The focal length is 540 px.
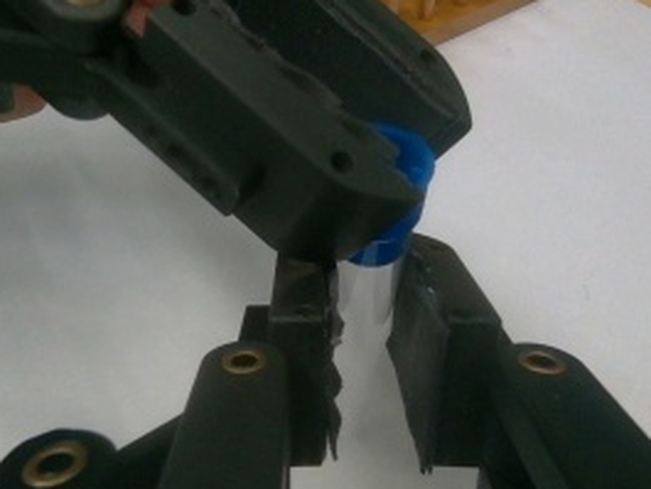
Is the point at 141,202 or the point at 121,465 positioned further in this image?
the point at 141,202

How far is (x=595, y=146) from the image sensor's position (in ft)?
0.964

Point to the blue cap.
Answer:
[409,163]

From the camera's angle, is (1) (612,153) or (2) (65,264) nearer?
(2) (65,264)

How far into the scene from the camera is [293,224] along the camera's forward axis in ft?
0.269

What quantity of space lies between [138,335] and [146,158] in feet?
0.346

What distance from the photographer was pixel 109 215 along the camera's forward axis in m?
0.261

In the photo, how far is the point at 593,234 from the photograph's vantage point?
10.21 inches

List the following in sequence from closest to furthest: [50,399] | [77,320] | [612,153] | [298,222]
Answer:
[298,222] < [50,399] < [77,320] < [612,153]

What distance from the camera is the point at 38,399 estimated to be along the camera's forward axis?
0.206 metres

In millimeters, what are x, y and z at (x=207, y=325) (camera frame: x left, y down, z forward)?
(51, 35, 227)

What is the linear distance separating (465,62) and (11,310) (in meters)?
0.287

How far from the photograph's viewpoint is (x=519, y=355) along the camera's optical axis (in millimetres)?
74

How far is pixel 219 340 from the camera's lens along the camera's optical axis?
8.79 inches

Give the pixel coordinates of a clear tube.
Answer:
[362, 291]

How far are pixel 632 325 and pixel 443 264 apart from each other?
0.179m

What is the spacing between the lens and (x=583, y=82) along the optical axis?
1.066 feet

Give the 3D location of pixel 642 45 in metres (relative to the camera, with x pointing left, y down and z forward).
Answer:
(-0.203, -0.128, 0.348)

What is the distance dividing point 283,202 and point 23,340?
0.630 ft
